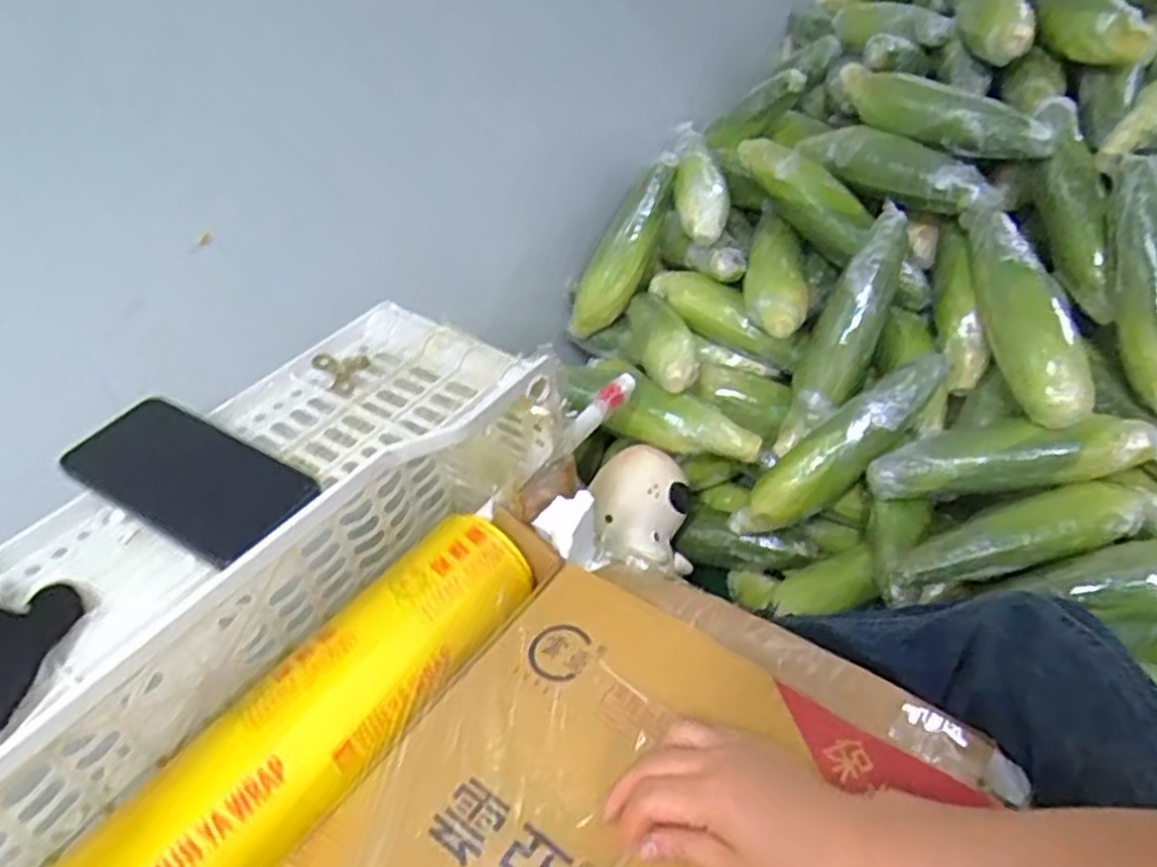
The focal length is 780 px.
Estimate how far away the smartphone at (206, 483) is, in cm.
46.4
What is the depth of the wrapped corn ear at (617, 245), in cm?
97.0
